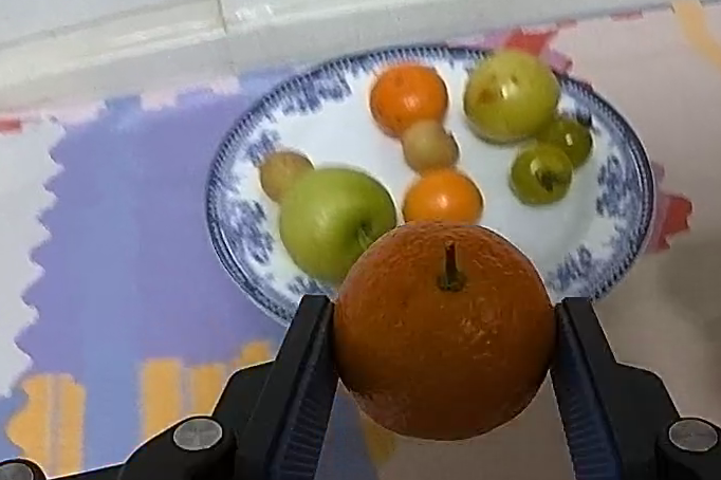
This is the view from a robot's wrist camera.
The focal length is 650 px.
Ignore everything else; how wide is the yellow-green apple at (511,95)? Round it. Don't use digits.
Five centimetres
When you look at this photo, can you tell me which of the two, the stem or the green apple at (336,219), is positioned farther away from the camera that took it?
The green apple
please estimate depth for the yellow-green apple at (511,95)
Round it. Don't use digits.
Thirty-two centimetres
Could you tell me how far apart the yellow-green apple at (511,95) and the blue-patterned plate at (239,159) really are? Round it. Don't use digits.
Fourteen centimetres
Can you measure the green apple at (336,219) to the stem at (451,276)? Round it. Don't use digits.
Sixteen centimetres
